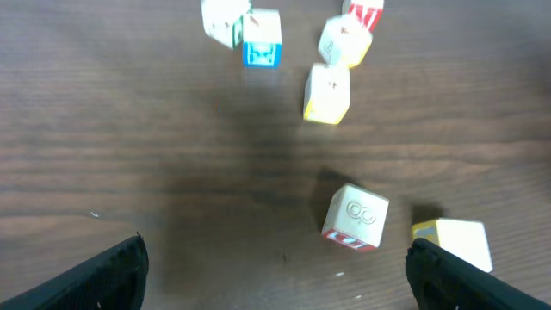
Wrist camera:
Operator: How far is the number-one block at x=263, y=46 from the end of the gripper fingers?
Robot: 17.3 centimetres
Operator: You're trying to reach the pale cube at x=345, y=41. Move left or right?
Robot: right
Operator: What's the remaining forward stroke to the pale cube at x=345, y=41?
Robot: 17.4 centimetres
Operator: Need the vertical delta between the gripper's pointing axis and the pale cube at x=345, y=41 in gripper coordinates.
Robot: up: 5.6 centimetres
